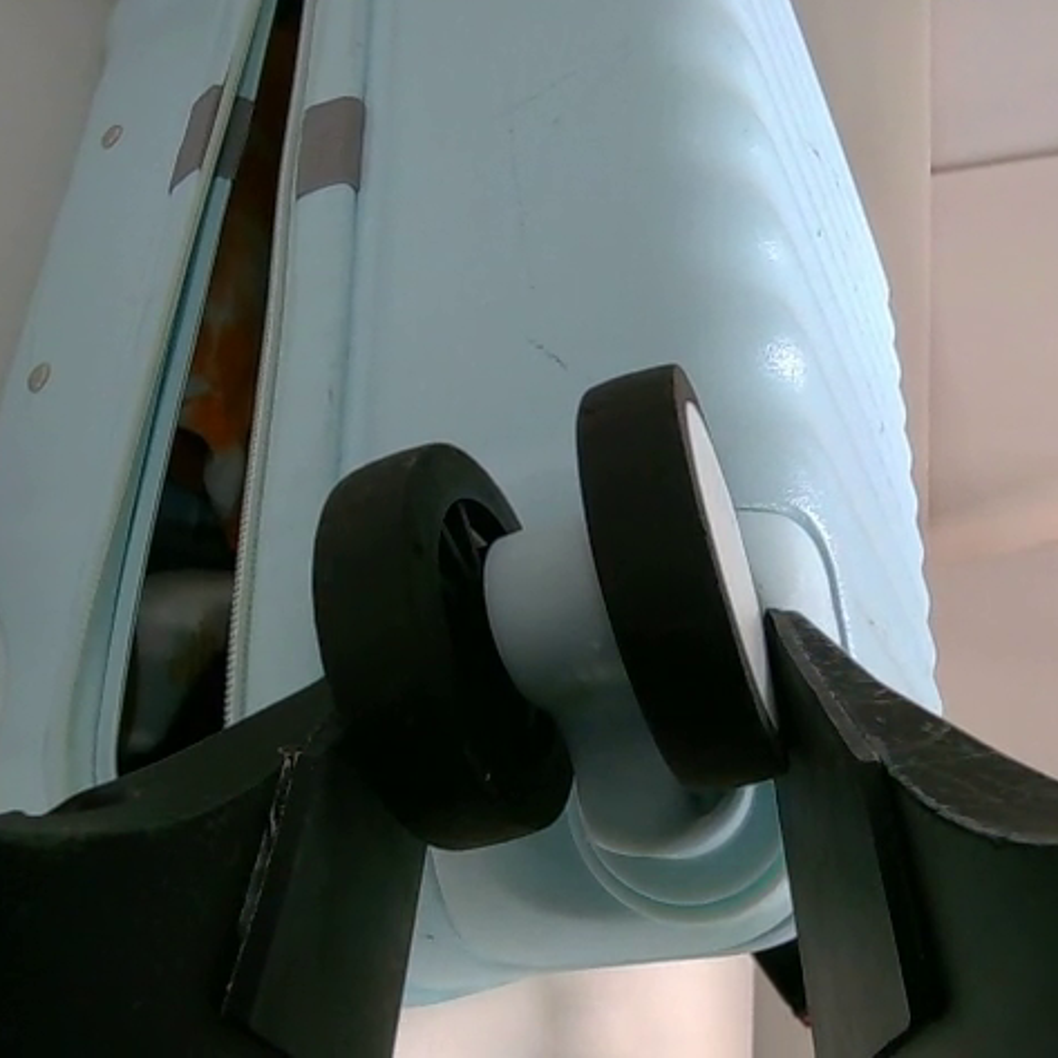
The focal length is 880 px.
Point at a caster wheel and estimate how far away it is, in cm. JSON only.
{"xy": [470, 768], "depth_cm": 10.6}
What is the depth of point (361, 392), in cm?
19.0
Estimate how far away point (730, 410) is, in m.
0.185
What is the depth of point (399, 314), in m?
0.198
